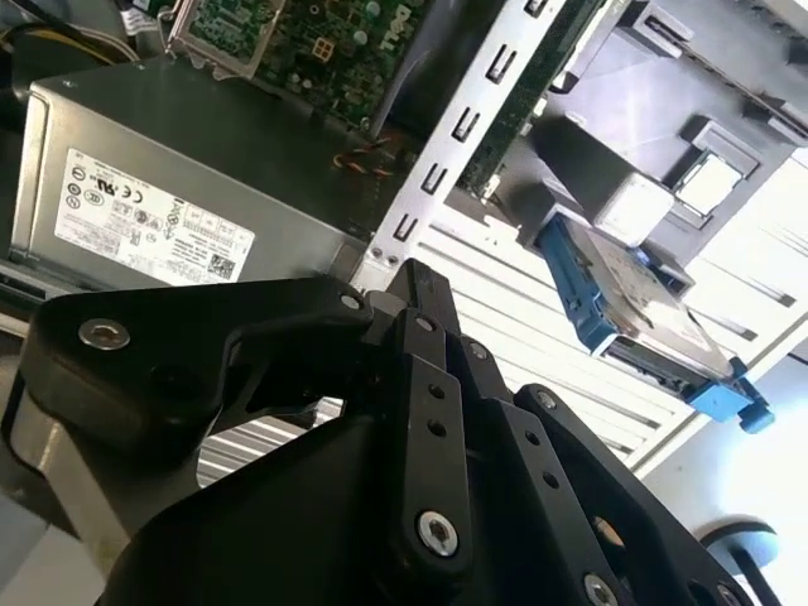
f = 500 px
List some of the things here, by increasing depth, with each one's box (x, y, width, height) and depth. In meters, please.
silver power supply unit: [11, 58, 383, 231]; 0.199 m
metal computer case: [11, 0, 555, 289]; 0.222 m
hard drive: [535, 215, 239, 218]; 0.260 m
green circuit board: [188, 0, 88, 64]; 0.297 m
green circuit board: [254, 0, 175, 129]; 0.304 m

